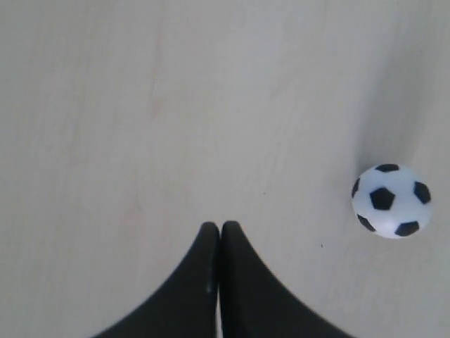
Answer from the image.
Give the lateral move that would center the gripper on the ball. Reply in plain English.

Approximately 3.0 inches right.

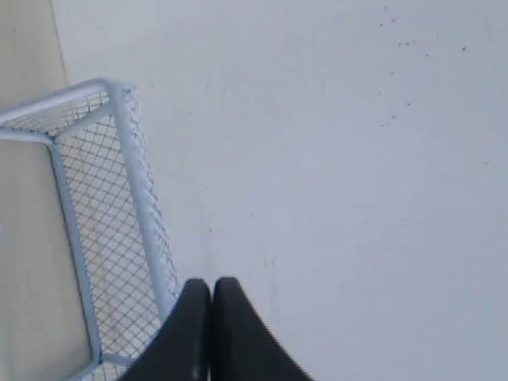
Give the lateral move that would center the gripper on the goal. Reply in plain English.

Approximately 3.7 inches left.

